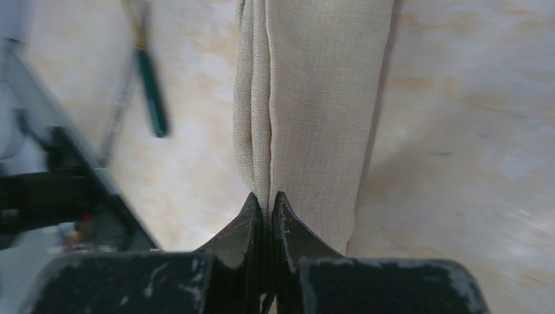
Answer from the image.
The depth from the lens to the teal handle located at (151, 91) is 28.0 centimetres.
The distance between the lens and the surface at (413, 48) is 15.4 centimetres.
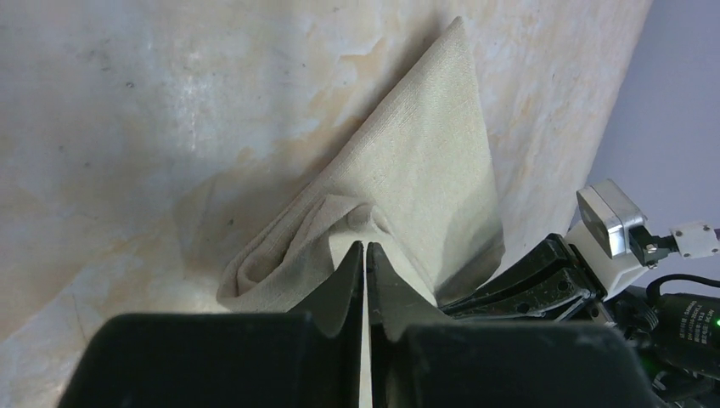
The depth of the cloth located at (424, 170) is 21.4 centimetres.
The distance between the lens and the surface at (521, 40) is 27.0 centimetres.
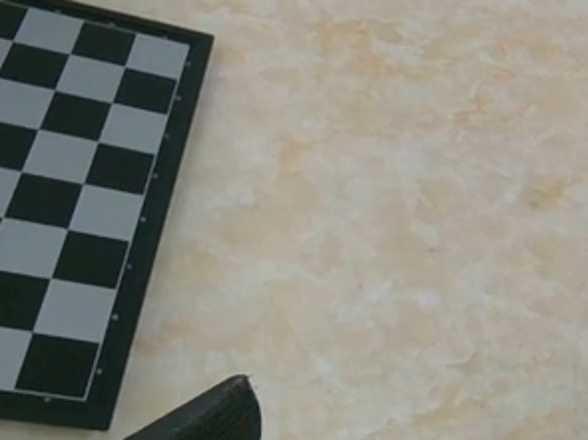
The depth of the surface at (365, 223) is 61.5 centimetres.
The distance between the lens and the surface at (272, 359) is 54.1 centimetres.
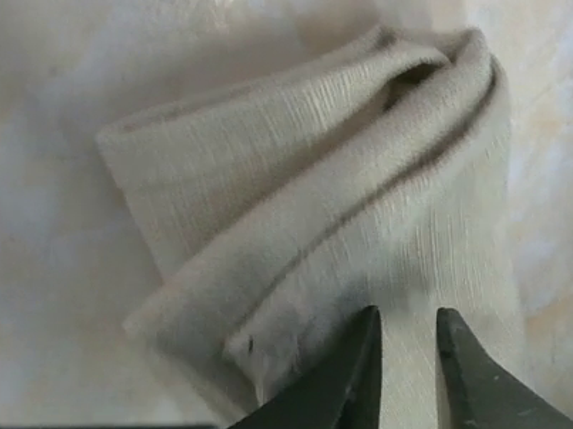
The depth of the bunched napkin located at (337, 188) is 12.9 centimetres.
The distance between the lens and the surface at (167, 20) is 11.7 centimetres.
